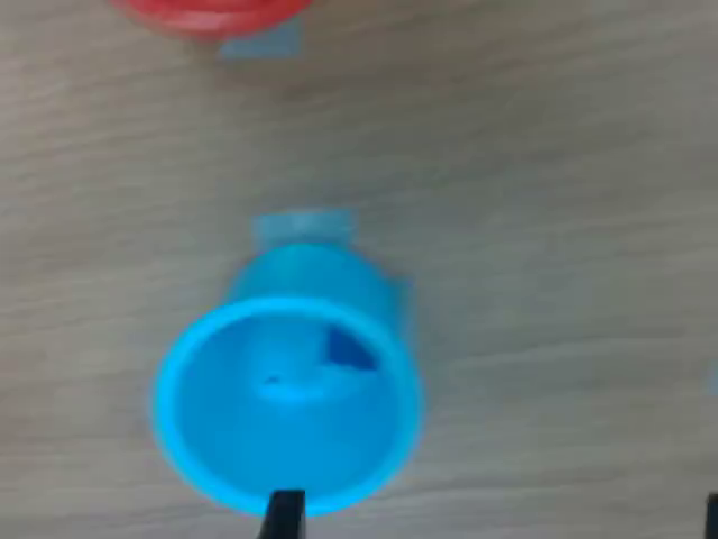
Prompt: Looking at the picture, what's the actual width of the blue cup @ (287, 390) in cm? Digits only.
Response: 9.2

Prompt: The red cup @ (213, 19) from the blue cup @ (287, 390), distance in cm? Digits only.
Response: 18.9

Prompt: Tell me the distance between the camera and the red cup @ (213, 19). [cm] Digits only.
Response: 20.0

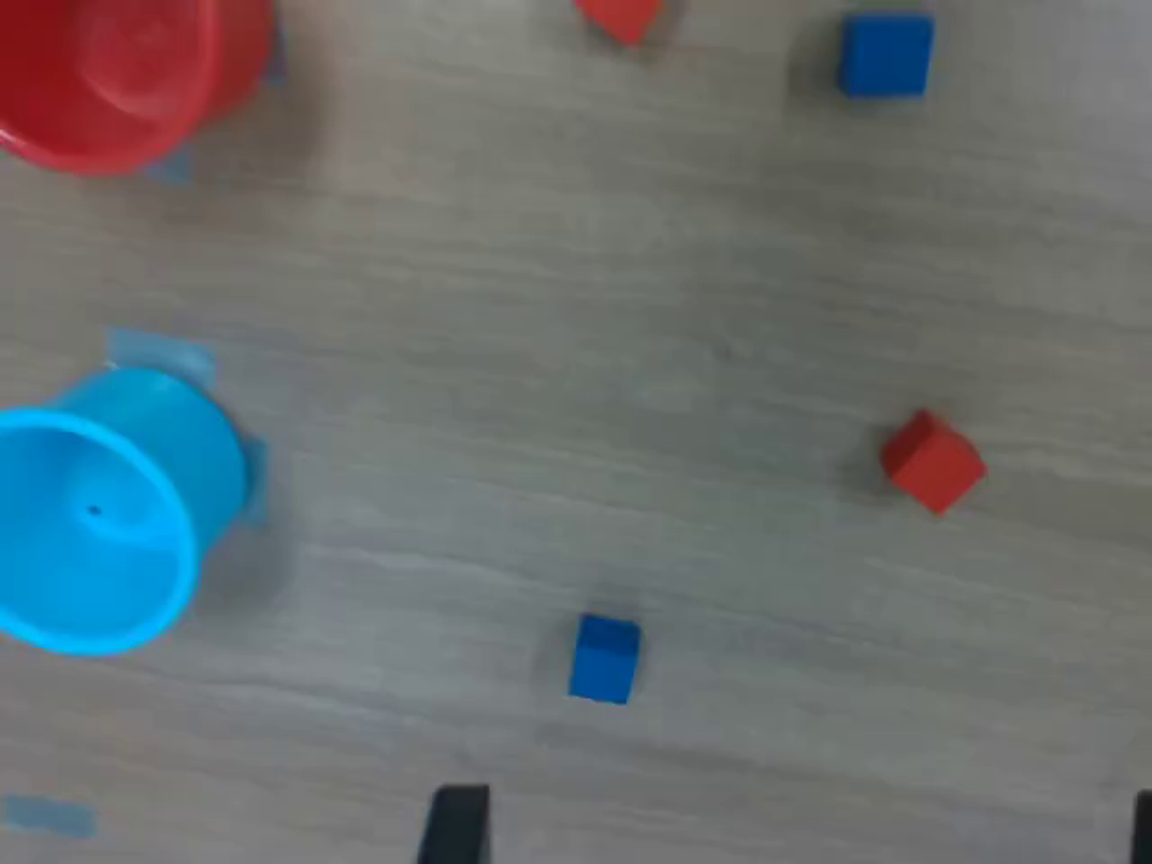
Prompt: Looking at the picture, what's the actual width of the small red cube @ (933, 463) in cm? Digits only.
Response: 3.4

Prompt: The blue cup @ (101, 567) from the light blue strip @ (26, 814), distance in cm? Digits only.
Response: 17.5

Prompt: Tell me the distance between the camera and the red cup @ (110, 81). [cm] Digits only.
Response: 40.7

